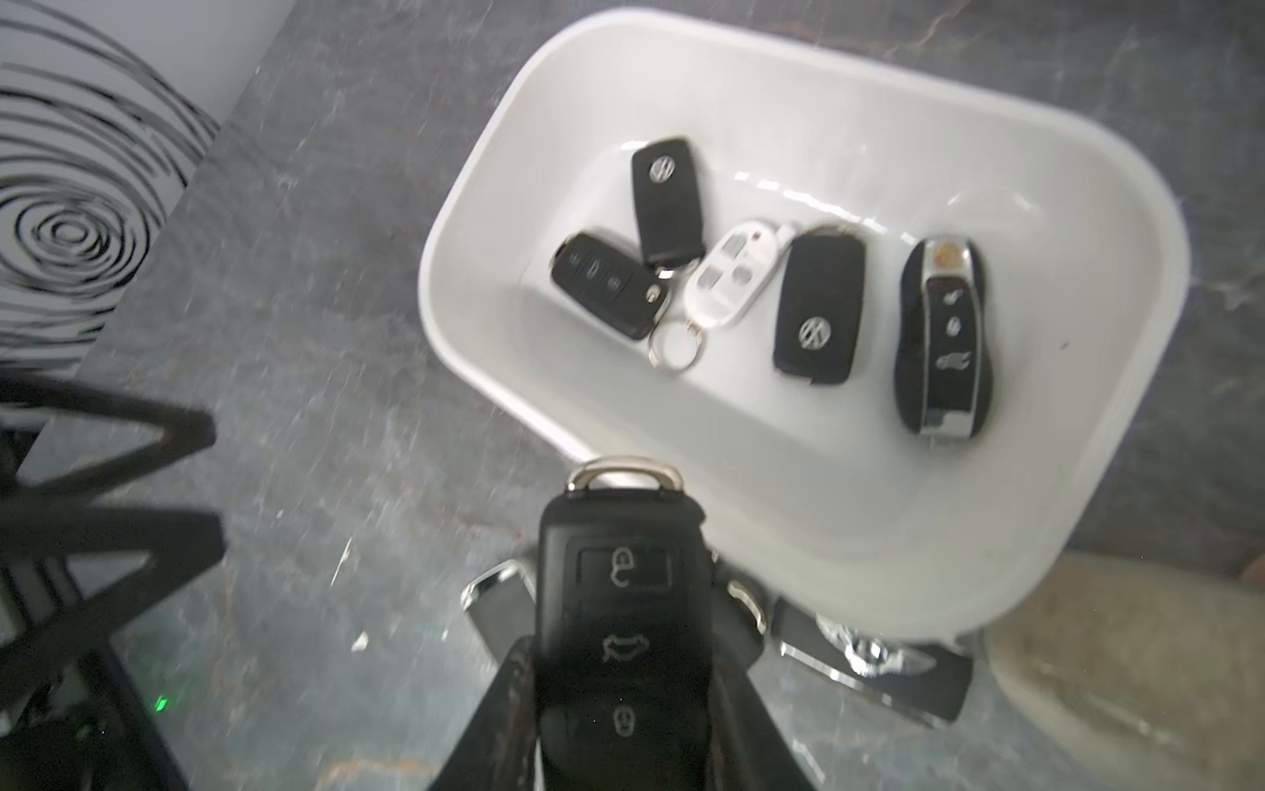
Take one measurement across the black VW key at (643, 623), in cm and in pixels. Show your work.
Real span ≈ 3.1 cm
Edge pixels: (536, 623), (709, 623)
Span in the image = 709 - 536 = 173 px
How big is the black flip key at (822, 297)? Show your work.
Real span ≈ 6.4 cm
Edge pixels: (809, 379), (833, 230)
Span in the image = √((833 - 809)² + (379 - 230)²) = 151 px
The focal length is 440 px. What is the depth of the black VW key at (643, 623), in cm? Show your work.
Depth = focal length · real span / span in the image = 440 · 3.1 / 173 = 7.9 cm
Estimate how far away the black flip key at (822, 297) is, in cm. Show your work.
Depth = focal length · real span / span in the image = 440 · 6.4 / 151 = 18.6 cm
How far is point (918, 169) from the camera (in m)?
0.176
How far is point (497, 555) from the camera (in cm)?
23.7
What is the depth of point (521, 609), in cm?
21.2
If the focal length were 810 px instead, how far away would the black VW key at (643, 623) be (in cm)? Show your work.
Depth = focal length · real span / span in the image = 810 · 3.1 / 173 = 14.5 cm
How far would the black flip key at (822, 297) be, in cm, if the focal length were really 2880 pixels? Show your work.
Depth = focal length · real span / span in the image = 2880 · 6.4 / 151 = 122.1 cm
